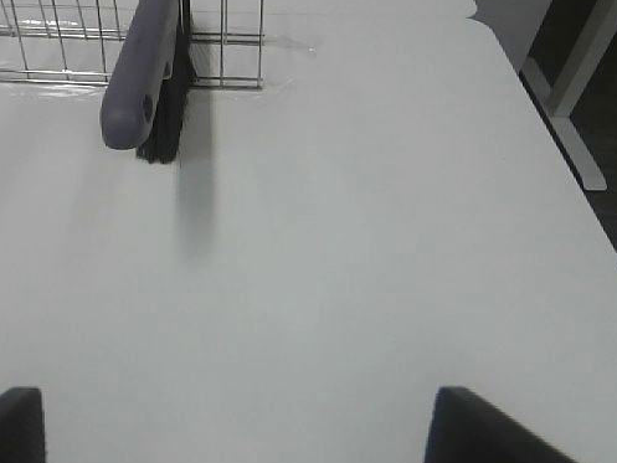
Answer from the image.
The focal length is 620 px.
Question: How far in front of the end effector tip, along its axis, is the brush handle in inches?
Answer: 11.9

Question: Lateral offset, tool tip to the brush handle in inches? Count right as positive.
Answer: -2.0

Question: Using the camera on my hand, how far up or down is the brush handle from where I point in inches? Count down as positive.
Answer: -2.2

